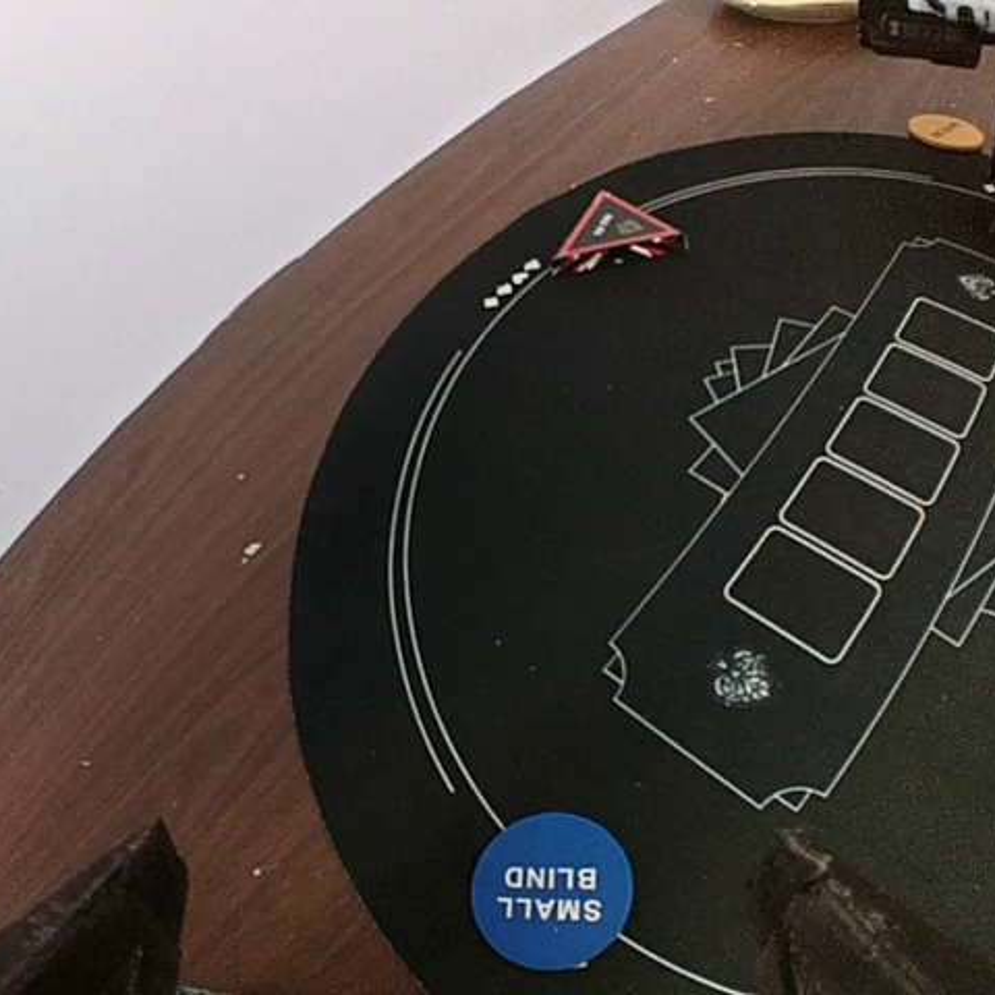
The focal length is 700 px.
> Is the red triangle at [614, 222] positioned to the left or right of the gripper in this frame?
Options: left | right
right
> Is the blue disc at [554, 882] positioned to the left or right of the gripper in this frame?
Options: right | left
right
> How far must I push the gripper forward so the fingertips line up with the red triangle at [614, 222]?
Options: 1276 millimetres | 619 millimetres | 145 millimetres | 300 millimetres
300 millimetres
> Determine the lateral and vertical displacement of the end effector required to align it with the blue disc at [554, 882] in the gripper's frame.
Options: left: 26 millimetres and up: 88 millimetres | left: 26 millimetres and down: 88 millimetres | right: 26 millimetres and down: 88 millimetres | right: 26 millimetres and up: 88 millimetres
right: 26 millimetres and down: 88 millimetres
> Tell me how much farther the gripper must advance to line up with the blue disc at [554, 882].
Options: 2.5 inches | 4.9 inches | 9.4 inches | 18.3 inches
2.5 inches
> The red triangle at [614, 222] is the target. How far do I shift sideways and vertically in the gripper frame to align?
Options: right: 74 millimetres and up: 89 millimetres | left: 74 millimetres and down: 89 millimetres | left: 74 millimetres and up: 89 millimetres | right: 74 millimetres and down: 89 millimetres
right: 74 millimetres and up: 89 millimetres
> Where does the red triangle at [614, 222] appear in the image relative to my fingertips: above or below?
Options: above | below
above
